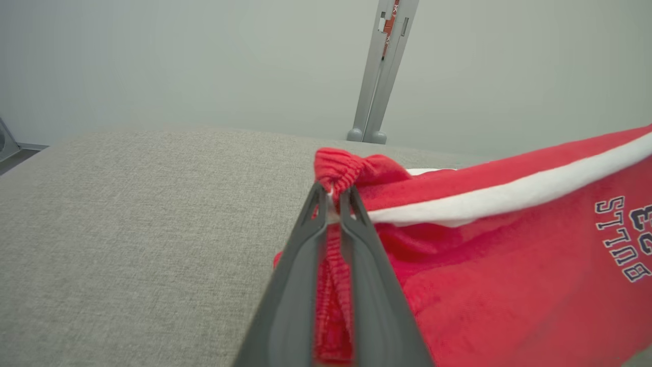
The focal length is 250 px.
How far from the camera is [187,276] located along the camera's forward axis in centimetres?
15.8

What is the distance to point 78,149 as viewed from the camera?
0.259m

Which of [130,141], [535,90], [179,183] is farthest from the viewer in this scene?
[535,90]

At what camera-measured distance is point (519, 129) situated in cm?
64.2

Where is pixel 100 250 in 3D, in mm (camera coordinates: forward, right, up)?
(165, -157, -54)

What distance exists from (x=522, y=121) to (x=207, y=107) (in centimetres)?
79.8

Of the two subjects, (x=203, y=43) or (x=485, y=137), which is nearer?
(x=203, y=43)

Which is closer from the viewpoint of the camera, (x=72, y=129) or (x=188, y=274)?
(x=188, y=274)

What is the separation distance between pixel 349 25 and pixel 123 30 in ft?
1.583

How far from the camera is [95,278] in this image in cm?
15.0

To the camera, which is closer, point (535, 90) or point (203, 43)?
point (203, 43)

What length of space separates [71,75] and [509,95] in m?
1.050

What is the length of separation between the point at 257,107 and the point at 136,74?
0.287 m

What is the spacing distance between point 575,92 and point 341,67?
1.890ft

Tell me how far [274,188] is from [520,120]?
27.01 inches

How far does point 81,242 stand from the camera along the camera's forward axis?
0.167 metres

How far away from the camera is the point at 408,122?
2.089 ft

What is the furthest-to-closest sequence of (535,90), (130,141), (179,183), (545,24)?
(535,90) > (545,24) > (130,141) > (179,183)

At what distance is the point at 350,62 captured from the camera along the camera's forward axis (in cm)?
55.6

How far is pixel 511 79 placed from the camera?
0.568 metres

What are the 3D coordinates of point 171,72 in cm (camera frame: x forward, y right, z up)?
(56.3, -35.7, 23.1)

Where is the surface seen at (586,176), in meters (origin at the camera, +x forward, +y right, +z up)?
(0.139, 0.151, -0.002)

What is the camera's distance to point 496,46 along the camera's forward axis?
1.730ft
